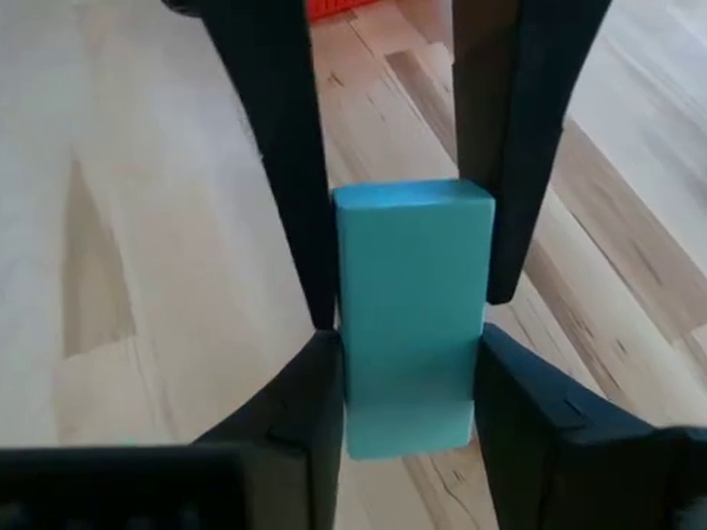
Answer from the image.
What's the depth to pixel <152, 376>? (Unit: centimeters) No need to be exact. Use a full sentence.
In camera coordinates, pixel <152, 376> has a depth of 21 centimeters.

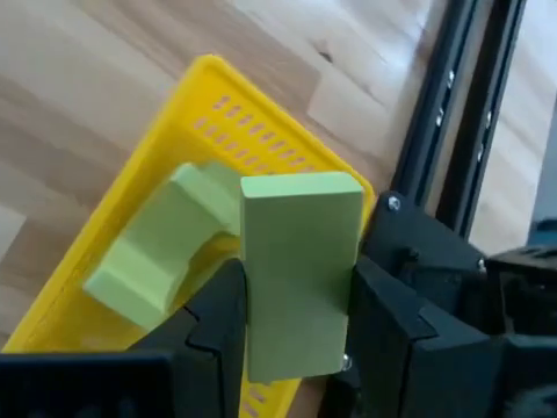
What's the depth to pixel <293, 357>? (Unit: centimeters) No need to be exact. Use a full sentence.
In camera coordinates, pixel <293, 357> has a depth of 11 centimeters.

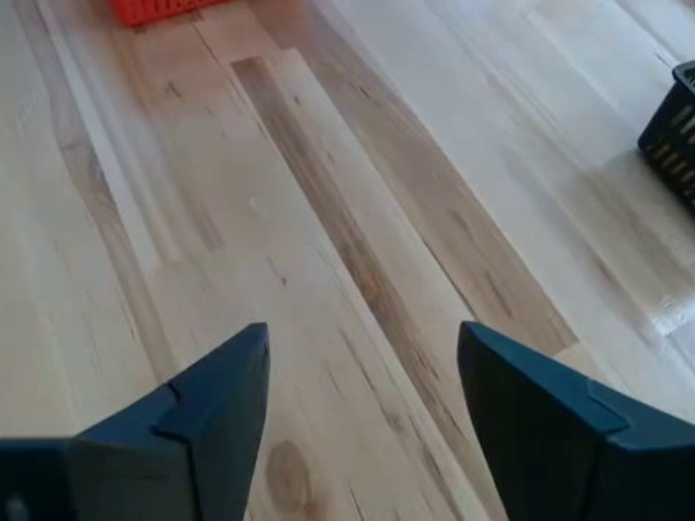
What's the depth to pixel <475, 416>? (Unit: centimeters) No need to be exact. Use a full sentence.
In camera coordinates, pixel <475, 416> has a depth of 10 centimeters.

